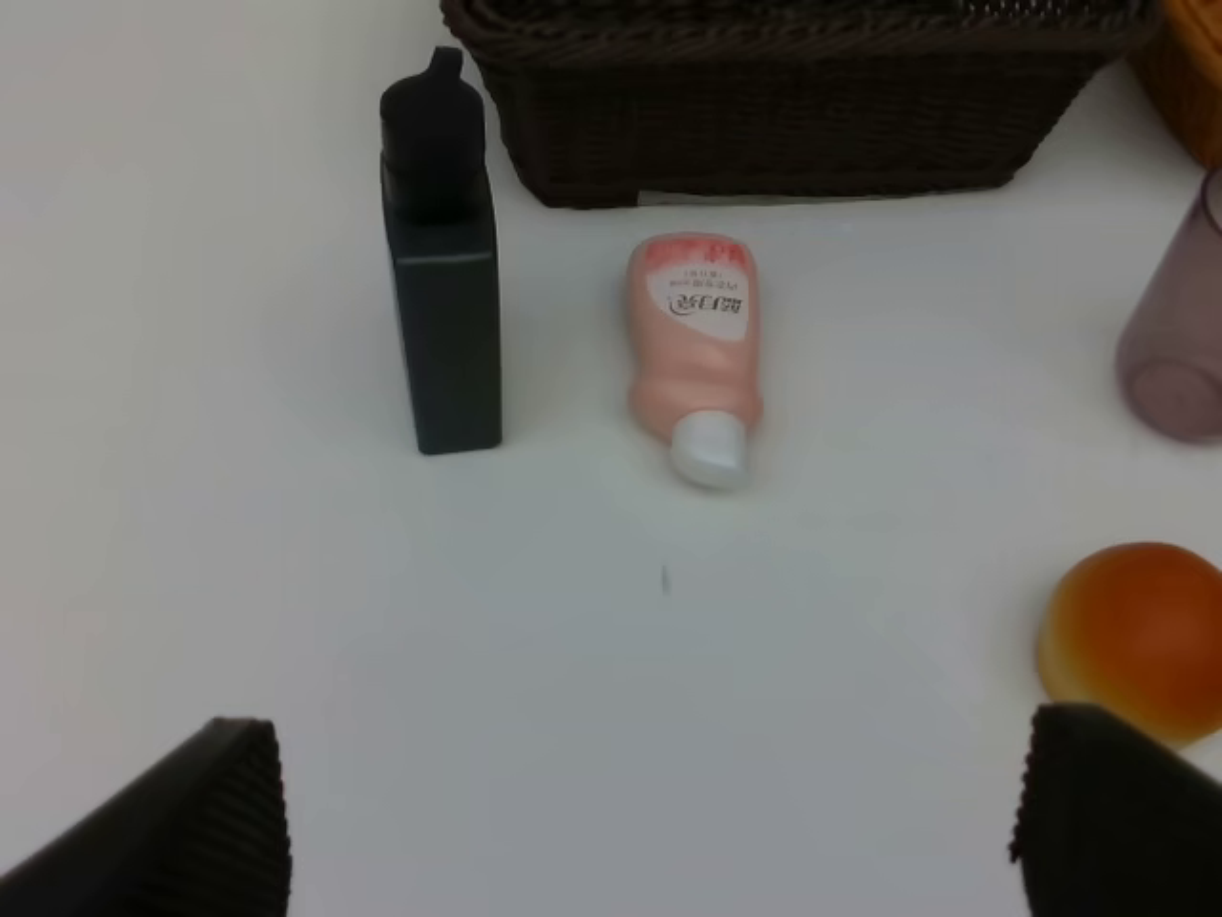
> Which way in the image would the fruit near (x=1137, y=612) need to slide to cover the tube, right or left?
Left
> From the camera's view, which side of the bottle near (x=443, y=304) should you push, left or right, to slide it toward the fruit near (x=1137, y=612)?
Left
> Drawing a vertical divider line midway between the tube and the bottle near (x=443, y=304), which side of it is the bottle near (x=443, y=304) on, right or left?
Left
